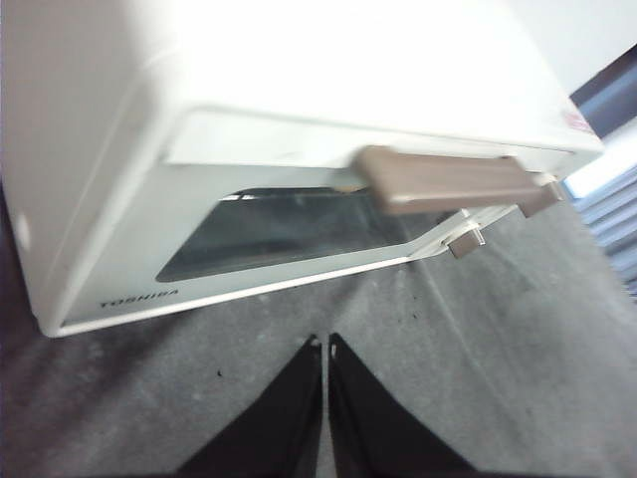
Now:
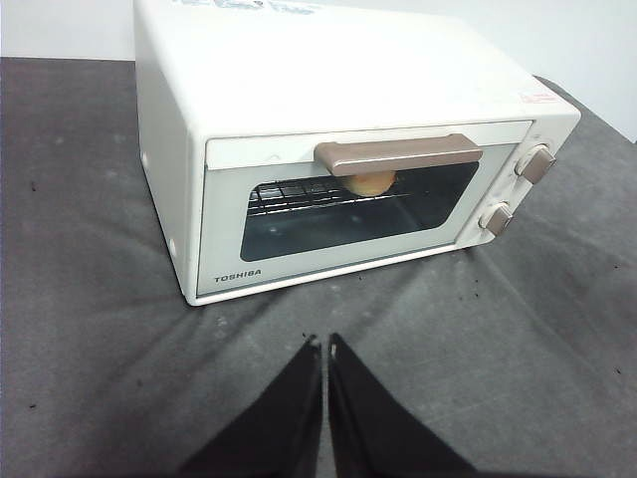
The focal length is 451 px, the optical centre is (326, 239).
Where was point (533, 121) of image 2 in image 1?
[572, 154]
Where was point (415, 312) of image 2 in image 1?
[355, 338]
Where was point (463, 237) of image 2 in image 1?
[419, 252]
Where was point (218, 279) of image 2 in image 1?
[106, 304]
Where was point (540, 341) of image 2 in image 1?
[469, 377]
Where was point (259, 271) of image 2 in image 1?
[176, 291]
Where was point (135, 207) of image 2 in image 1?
out of view
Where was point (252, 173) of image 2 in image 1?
[235, 174]
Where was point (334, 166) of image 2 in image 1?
[389, 198]
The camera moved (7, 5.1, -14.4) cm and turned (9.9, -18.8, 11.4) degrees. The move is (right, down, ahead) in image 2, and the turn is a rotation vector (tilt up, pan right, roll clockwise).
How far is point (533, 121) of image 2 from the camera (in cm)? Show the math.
Match in image 1: (572, 154)
Lens distortion: small
Corrected for the turn = (572, 154) rotated by (-9.9, 18.8, -11.4) degrees = (780, 145)
Shift in x = 780 - 533 = 247 px
Pixels from centre = 780 - 326 = 454 px
Depth = (focal length * move right - pixels from centre * move ahead) / shift = (451 * 7 - 454 * (-14.4)) / 247 = (3157 - (-6537.6)) / 247 = 9694.6 / 247 = 39.2 cm
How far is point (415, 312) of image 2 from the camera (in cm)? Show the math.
Match in image 1: (355, 338)
Lens distortion: small
Corrected for the turn = (355, 338) rotated by (-9.9, 18.8, -11.4) degrees = (550, 412)
Shift in x = 550 - 415 = 135 px
Pixels from centre = 550 - 326 = 224 px
Depth = (focal length * move right - pixels from centre * move ahead) / shift = (451 * 7 - 224 * (-14.4)) / 135 = (3157 - (-3225.6)) / 135 = 6382.6 / 135 = 47.3 cm
